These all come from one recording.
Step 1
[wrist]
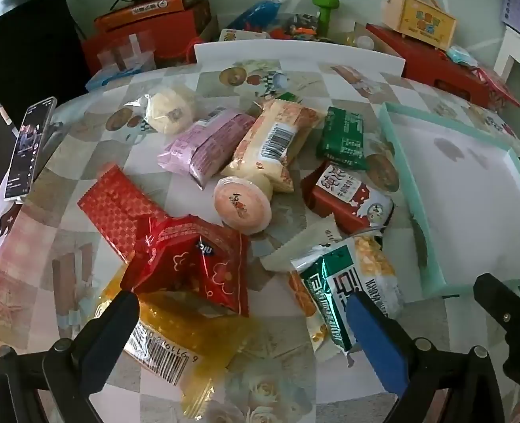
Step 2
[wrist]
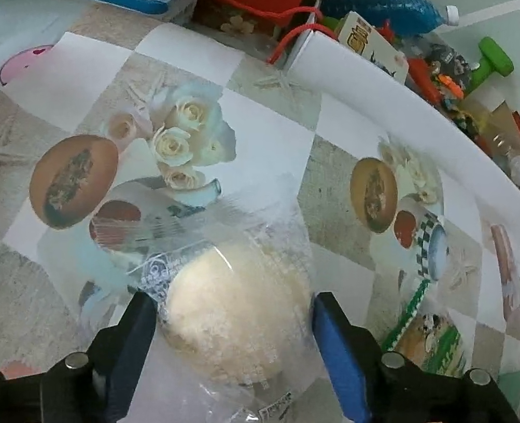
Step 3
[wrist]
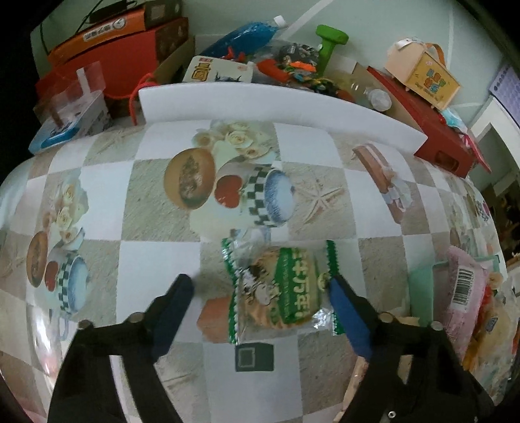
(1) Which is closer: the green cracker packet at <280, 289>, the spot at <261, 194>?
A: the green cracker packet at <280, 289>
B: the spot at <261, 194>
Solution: A
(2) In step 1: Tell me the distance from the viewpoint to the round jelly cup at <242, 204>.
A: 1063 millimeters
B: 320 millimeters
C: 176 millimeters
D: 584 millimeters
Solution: C
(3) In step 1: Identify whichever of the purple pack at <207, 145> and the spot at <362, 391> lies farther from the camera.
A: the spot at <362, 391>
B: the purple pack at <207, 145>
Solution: B
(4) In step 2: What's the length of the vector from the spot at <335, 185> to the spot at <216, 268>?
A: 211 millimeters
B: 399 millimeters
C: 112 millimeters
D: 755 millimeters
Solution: C
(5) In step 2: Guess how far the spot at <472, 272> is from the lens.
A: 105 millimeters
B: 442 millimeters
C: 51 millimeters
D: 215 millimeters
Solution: D
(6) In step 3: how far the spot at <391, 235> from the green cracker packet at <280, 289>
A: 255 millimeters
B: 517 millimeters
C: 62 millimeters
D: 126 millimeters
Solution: D
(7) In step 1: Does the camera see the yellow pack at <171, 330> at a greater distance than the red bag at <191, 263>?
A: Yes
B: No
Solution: B
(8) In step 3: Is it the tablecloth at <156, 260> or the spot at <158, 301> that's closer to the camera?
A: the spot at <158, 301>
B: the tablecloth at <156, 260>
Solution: A
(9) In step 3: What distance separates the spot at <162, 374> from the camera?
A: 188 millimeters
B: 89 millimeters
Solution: B
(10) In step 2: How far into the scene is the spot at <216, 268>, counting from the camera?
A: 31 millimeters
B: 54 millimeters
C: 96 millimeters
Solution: C
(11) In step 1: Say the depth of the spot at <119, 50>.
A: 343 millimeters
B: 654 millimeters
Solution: A
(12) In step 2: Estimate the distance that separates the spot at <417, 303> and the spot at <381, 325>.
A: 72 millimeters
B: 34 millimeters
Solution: B
